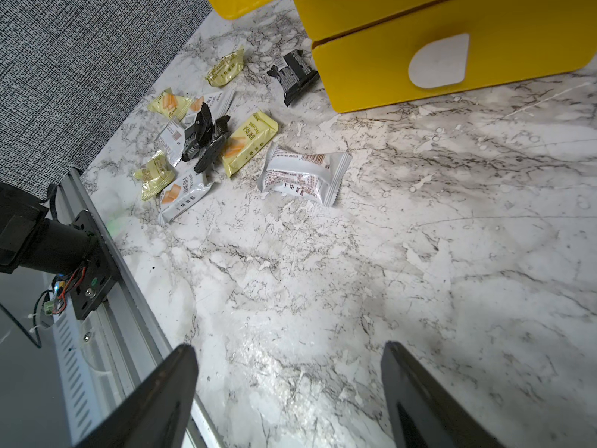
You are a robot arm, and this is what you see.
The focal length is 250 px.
[request] distance camera the point at (331, 128)
Measure in m. Answer in JSON.
[reply] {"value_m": 0.273}
[request] Find the distance between the point at (163, 67) and the camera. Measure in m. Answer in JSON.
[reply] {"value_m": 0.625}
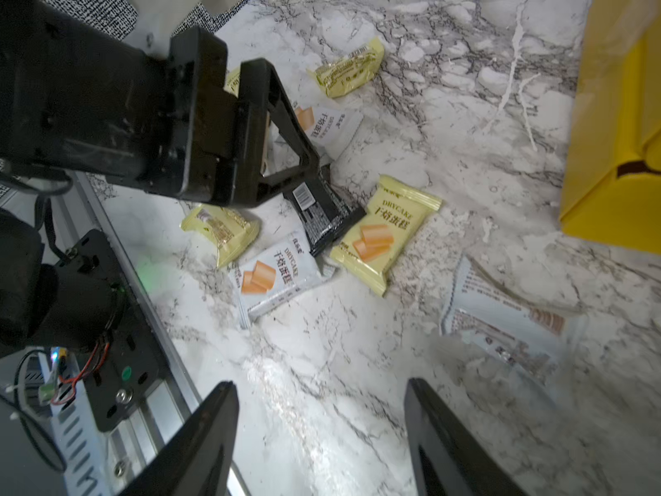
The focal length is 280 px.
[request] distance camera the point at (271, 476)
Measure in m. Answer in JSON.
[reply] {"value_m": 0.199}
[request] Find the distance between the point at (217, 295) and the camera. Measure in m. Answer in JSON.
[reply] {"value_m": 0.261}
